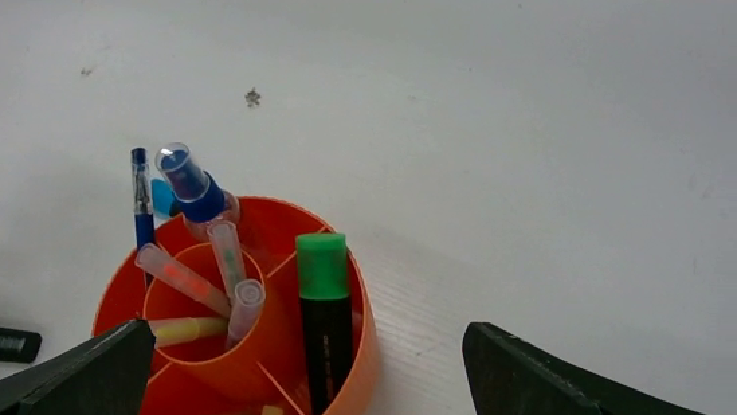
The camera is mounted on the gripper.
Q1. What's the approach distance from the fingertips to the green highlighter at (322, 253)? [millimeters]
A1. approx. 94 millimeters

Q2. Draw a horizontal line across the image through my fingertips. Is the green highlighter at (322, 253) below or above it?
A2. above

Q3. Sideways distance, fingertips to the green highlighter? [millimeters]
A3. right by 9 millimeters

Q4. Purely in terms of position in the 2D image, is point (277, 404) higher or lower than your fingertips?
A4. lower

